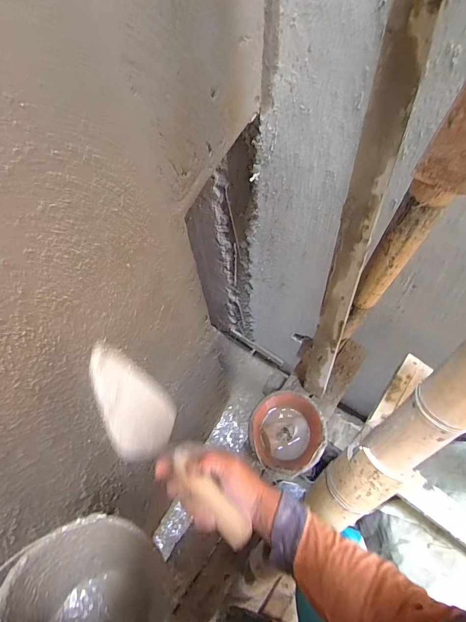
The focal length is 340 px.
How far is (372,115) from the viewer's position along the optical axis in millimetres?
646

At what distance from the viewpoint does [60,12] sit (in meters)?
0.440

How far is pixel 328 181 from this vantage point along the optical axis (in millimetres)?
1167

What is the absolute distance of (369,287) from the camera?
1.019 m

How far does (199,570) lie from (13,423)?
73.6 cm

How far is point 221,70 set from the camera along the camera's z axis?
2.673ft

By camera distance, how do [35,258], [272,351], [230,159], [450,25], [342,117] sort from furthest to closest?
[272,351], [230,159], [342,117], [450,25], [35,258]

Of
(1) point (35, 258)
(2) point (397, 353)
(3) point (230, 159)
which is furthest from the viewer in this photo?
(2) point (397, 353)

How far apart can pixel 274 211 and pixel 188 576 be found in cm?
134.4

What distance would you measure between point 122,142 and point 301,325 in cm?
166.3

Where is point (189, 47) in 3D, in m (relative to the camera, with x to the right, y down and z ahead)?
(-0.088, -0.532, 0.687)

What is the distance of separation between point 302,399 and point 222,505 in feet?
2.504

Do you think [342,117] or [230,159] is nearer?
[342,117]

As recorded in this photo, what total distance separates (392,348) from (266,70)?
128.7cm

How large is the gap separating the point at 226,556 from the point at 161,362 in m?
0.651

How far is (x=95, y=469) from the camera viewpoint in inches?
44.87

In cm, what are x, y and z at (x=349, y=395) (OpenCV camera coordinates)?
(67.9, 49.3, 197.9)

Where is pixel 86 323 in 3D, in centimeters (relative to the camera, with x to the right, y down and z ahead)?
(-32.7, 2.7, 75.9)

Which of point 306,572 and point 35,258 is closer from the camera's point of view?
point 306,572

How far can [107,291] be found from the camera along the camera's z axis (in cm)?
78.3

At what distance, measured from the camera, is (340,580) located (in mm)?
375

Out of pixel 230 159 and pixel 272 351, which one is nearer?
pixel 230 159

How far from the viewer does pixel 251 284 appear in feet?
7.075
